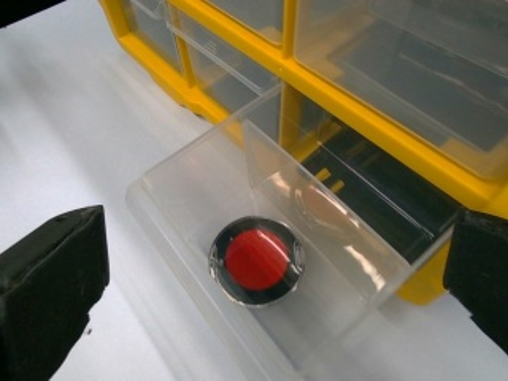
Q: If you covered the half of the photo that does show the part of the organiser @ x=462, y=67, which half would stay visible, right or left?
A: left
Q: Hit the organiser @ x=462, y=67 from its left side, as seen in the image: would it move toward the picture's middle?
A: no
